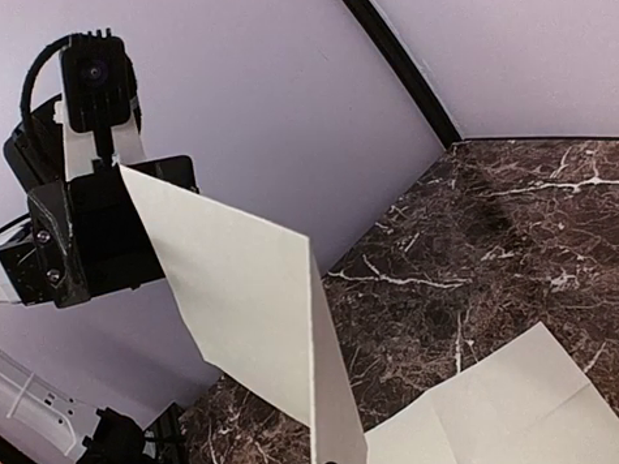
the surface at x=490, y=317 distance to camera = 428 millimetres
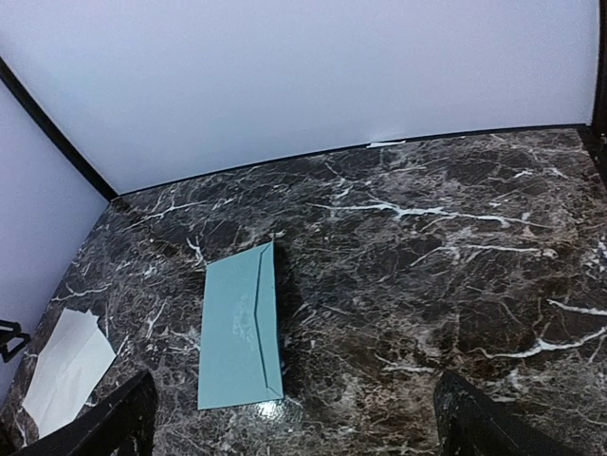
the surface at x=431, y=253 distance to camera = 340 millimetres
